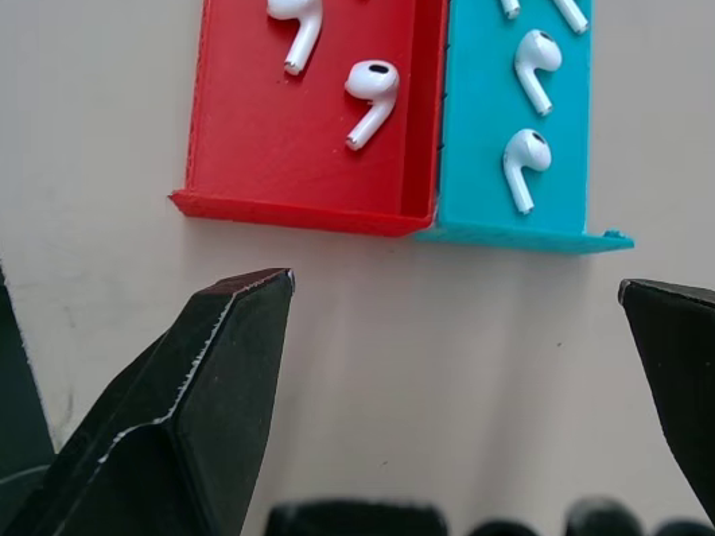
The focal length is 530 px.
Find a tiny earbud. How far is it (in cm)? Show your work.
Pixel: (540, 51)
Edge pixels: (530, 98), (545, 33)
Size in the image = √((545 − 530)² + (98 − 33)²) = 67 px
Physical size ≈ 2.3 cm
Depth = focal length × physical size ÷ size in the image = 530 × 2.3 ÷ 67 = 18.2 cm
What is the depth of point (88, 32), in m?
0.155
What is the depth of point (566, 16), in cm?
20.4
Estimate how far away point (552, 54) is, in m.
0.192
